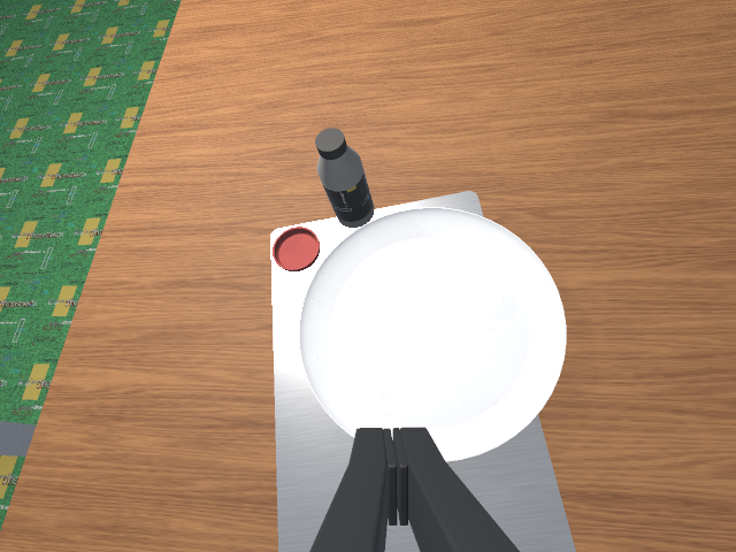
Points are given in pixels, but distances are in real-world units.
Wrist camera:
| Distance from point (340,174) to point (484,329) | 22 centimetres |
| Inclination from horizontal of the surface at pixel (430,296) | 0° |
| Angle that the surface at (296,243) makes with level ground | 0° |
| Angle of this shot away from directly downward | 26° |
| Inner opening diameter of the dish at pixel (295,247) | 6 centimetres |
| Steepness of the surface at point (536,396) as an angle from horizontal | 29° |
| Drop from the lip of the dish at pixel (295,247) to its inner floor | 1 centimetre |
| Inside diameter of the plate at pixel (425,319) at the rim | 28 centimetres |
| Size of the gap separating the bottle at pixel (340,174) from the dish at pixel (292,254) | 3 centimetres |
